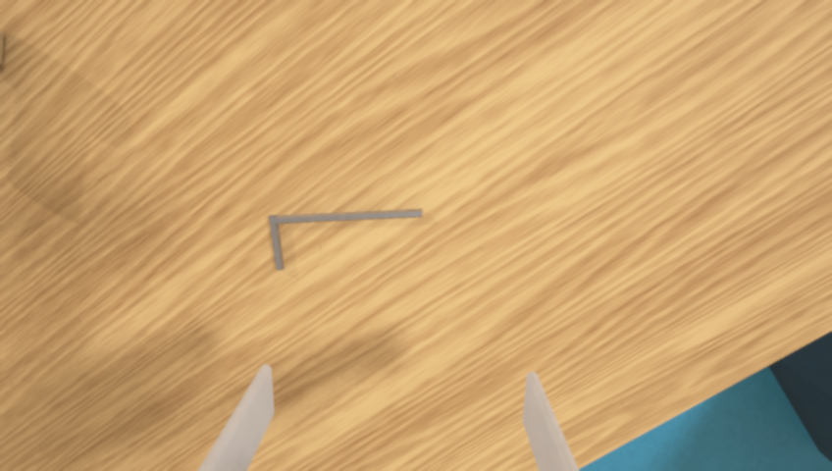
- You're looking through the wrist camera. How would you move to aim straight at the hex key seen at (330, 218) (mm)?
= 36 to the left, then 46 up
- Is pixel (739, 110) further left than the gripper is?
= no
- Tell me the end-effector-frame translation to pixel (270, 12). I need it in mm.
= 58 to the left, then 138 up, then 77 forward
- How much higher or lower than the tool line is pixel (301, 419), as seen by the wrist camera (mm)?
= 69 down
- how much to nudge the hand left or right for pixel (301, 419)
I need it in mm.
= 58 to the left
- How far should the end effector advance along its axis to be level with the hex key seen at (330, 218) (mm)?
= 73
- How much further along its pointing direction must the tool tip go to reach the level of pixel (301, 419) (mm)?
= 77
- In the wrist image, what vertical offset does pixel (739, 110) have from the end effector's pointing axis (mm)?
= 96 up
